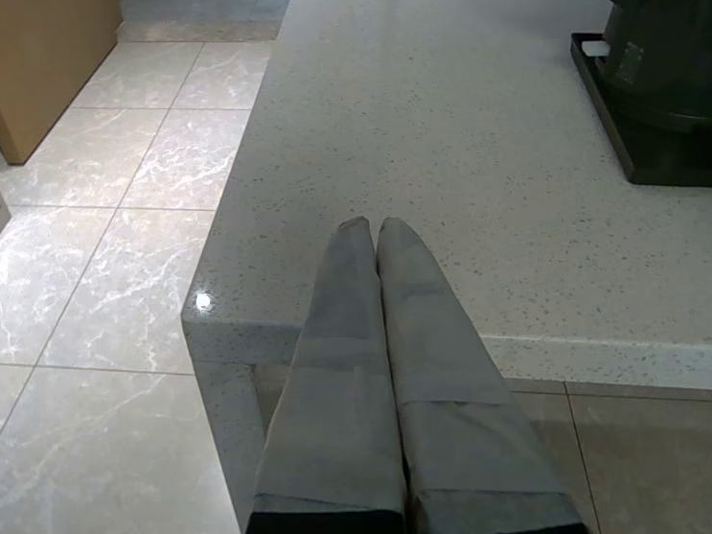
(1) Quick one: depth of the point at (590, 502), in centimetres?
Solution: I'd estimate 108.3 cm.
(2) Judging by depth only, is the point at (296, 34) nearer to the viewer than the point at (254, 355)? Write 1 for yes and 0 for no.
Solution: 0
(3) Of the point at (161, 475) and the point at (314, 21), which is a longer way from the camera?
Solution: Looks like the point at (161, 475).
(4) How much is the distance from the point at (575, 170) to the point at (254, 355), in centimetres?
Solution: Just about 28.6 cm.
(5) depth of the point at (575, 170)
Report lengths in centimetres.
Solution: Approximately 48.6 cm.
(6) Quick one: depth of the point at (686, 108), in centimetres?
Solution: About 50.2 cm from the camera.
